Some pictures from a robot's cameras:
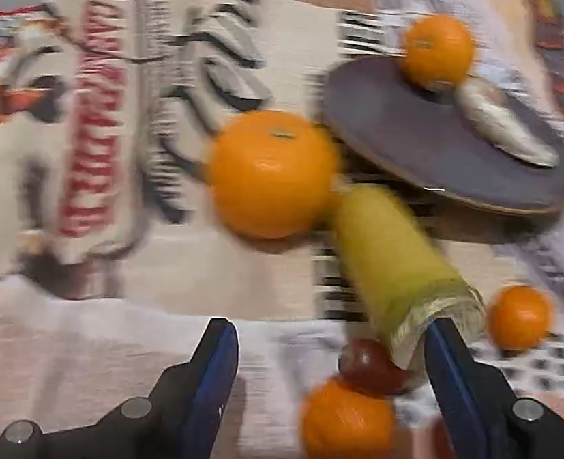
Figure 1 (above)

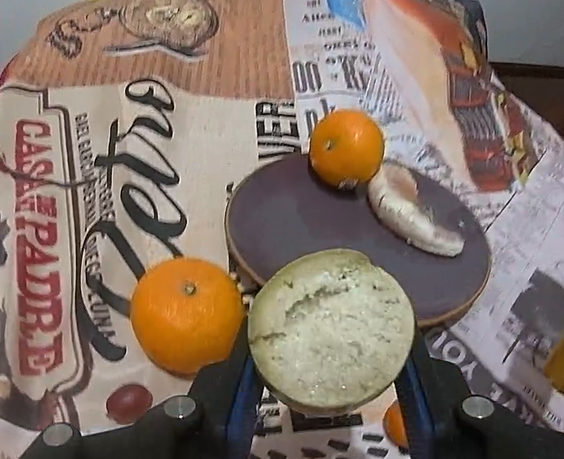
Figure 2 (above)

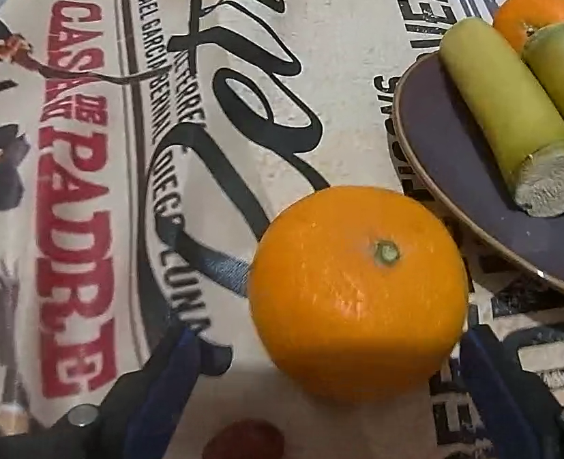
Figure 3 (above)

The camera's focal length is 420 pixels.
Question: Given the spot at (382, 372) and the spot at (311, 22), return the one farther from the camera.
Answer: the spot at (311, 22)

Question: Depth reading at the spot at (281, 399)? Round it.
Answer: about 13 centimetres

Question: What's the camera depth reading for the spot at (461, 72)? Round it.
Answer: about 18 centimetres

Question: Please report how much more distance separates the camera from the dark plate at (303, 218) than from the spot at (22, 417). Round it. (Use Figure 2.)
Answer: about 12 centimetres

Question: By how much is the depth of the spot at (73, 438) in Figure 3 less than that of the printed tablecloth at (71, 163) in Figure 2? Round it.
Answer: 28 centimetres

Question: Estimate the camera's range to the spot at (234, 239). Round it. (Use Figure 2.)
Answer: about 27 centimetres

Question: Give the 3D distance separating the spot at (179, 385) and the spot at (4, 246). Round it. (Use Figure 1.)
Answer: about 18 centimetres

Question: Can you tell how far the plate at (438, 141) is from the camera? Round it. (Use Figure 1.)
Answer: about 26 centimetres

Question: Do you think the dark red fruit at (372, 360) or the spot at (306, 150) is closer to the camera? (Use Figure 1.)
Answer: the dark red fruit at (372, 360)

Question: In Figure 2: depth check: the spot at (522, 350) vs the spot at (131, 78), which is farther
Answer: the spot at (131, 78)

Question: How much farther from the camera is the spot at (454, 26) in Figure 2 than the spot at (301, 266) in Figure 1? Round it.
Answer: 31 centimetres

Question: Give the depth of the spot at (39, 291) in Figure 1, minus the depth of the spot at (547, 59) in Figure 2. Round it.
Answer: -150 centimetres

